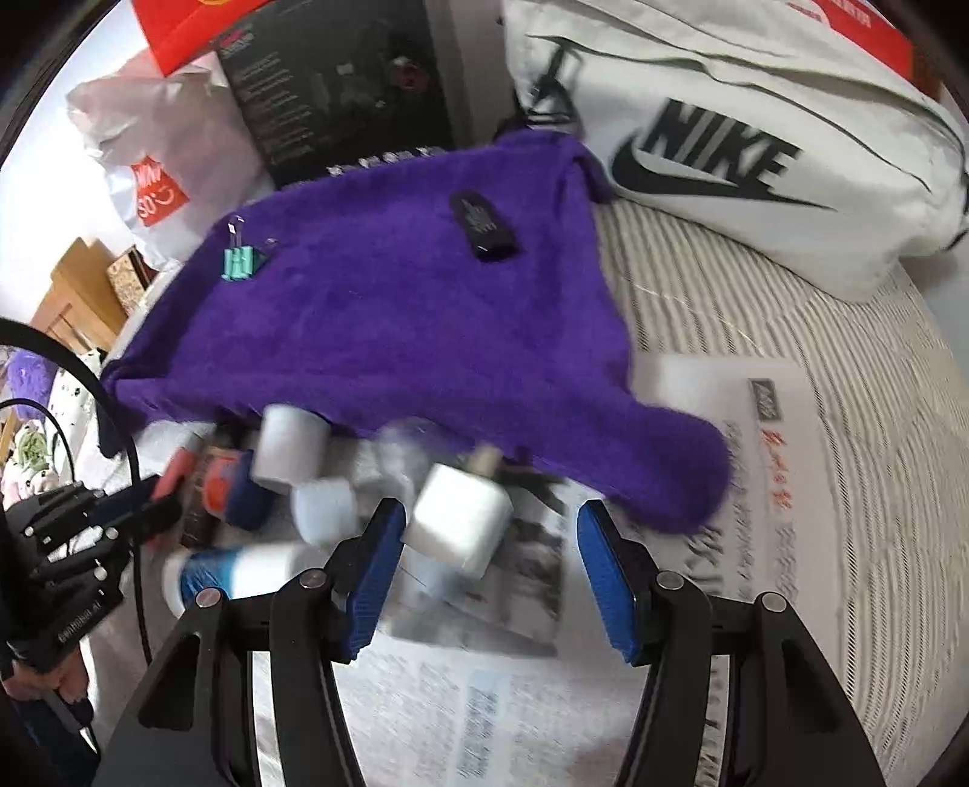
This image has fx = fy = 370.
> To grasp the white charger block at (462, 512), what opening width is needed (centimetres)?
Approximately 3.0cm
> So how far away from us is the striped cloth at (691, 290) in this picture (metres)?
Approximately 0.174m
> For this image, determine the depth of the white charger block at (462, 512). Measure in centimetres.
Approximately 11.2cm
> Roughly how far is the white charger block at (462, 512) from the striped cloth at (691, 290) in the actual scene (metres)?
Approximately 0.165m
